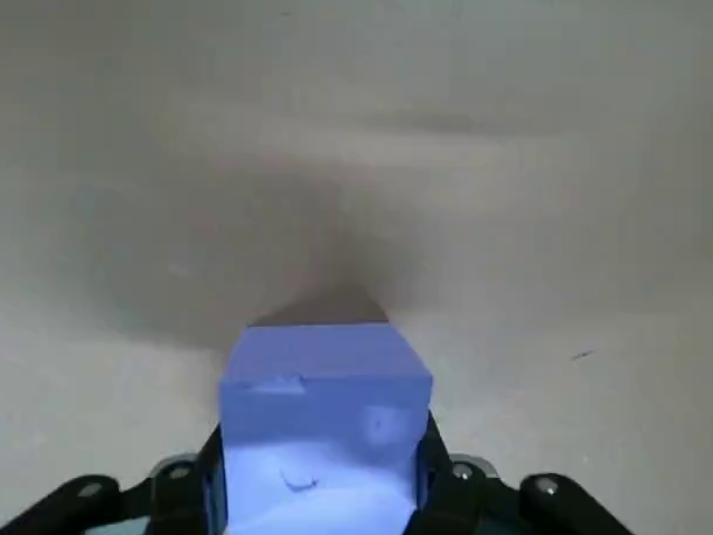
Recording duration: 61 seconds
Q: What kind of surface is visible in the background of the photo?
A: A plain, pale greyish surface
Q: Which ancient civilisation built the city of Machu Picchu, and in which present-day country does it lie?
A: Machu Picchu was built by the Inca civilisation in what is now Peru.
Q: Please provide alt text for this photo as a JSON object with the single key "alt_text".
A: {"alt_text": "A bluish-purple block held between the black fingers of a gripper above a plain, pale surface."}
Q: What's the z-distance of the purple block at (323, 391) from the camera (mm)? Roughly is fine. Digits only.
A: 122
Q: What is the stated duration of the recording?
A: 61 seconds
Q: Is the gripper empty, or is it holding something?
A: The gripper is holding an object between its fingers.
